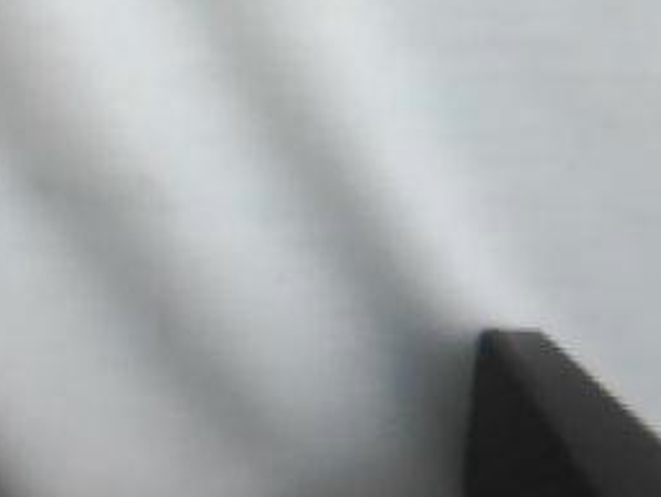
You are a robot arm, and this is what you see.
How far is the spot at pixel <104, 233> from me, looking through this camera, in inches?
4.7 inches
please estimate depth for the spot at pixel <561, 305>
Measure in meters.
0.136 meters
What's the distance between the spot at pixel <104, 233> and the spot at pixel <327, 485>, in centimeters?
3.4 centimeters
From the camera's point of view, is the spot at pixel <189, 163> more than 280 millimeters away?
No
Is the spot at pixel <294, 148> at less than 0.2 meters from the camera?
Yes
